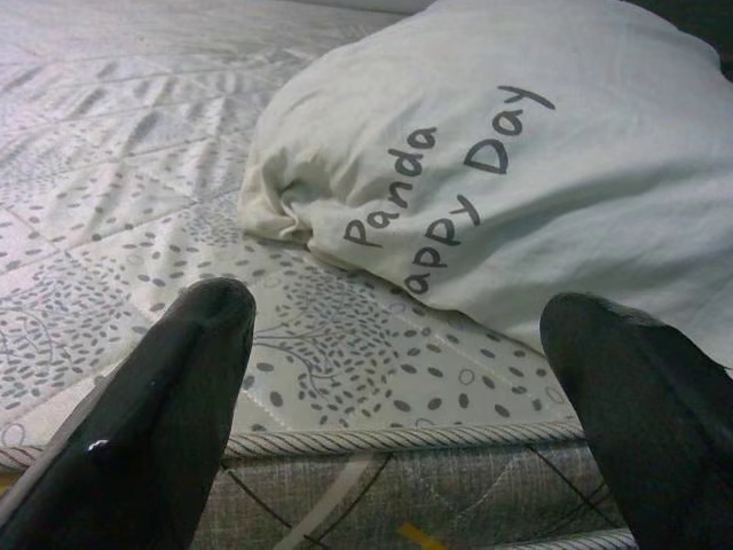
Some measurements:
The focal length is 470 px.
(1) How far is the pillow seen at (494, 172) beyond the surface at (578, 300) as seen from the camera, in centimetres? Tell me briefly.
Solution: 16.7 cm behind.
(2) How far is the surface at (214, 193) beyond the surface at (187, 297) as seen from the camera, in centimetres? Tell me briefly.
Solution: 29.9 cm behind.
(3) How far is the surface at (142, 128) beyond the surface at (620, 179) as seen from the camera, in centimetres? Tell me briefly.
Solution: 22.4 cm behind.
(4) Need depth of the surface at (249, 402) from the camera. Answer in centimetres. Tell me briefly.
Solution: About 22.8 cm from the camera.
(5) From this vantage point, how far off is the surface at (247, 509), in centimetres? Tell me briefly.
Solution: About 20.9 cm from the camera.
